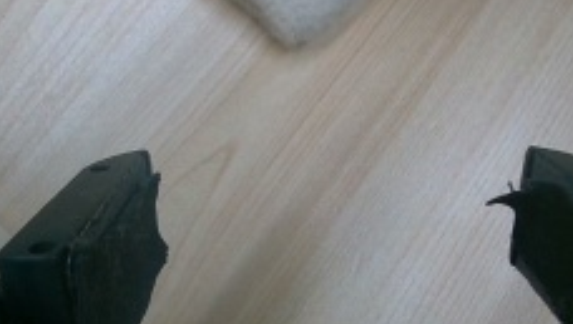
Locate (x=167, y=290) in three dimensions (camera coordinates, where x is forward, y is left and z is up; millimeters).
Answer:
(165, 36, -39)

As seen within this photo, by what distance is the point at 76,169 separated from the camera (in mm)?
170

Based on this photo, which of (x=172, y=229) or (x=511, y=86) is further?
(x=511, y=86)

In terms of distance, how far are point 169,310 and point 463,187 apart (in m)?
0.105

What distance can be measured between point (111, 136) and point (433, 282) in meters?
0.114

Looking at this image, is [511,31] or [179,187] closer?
[179,187]

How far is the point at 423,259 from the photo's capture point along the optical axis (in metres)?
0.178

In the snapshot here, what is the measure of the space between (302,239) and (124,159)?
8.4cm

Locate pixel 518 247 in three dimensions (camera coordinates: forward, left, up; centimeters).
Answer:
(10.7, -4.7, -1.7)

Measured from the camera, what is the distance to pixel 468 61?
7.75 inches

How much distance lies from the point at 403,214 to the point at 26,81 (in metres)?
0.129

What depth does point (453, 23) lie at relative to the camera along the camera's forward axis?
19.9cm

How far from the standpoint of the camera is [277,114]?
183 mm

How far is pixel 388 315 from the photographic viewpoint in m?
0.172

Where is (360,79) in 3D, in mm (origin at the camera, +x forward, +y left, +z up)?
(190, -26, 28)

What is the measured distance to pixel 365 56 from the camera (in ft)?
0.629

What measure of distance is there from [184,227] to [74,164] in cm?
3.9

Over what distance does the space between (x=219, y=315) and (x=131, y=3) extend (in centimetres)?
10.7

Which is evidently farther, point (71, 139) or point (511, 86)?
point (511, 86)

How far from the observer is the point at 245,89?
0.183 meters

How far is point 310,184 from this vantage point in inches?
7.03
